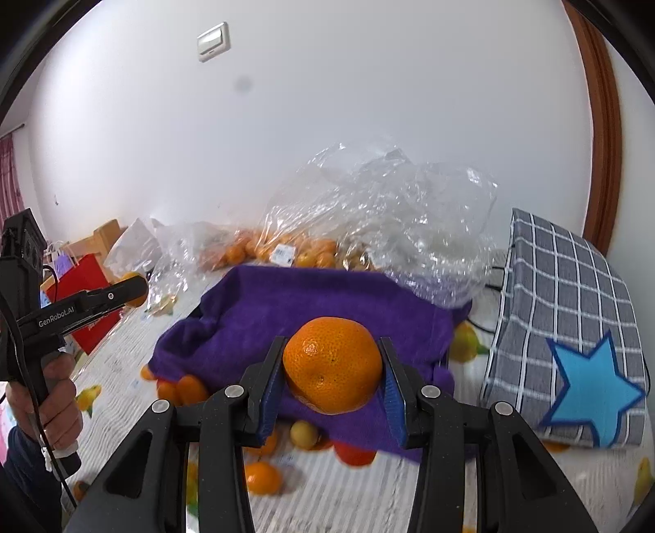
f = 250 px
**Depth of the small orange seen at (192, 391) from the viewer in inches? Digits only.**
8.5

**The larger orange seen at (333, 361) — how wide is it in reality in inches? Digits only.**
1.5

